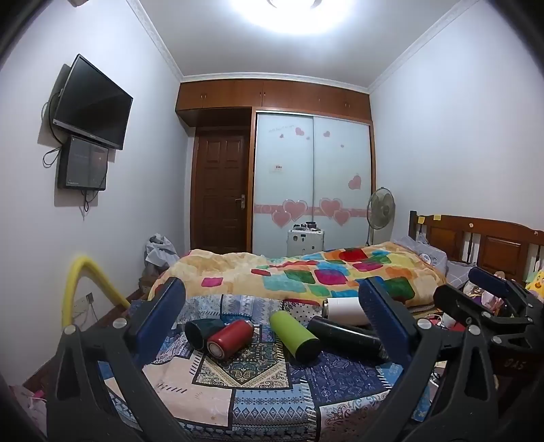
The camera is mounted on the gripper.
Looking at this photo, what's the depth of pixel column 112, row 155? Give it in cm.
It's roughly 116.2 cm from the lens.
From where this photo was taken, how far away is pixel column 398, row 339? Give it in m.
Close to 0.068 m.
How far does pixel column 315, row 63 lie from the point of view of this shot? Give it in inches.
It's about 73.9 in away.
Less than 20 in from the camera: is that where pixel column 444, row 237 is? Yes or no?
No.
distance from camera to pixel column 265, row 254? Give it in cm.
Looks like 240.8 cm.
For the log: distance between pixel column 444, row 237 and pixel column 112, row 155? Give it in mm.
Roughly 2559 mm in a straight line.
